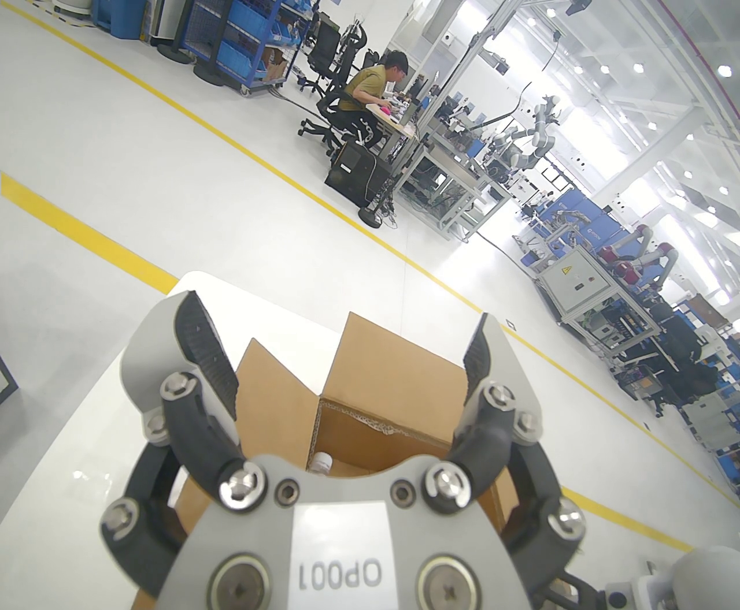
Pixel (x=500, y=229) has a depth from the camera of 6.02 meters.
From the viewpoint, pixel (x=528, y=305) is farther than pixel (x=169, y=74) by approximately 1.48 meters.
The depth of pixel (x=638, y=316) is 3.85 meters.
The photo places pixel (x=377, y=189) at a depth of 2.62 meters.
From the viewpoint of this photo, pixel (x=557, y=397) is 2.52 meters away.
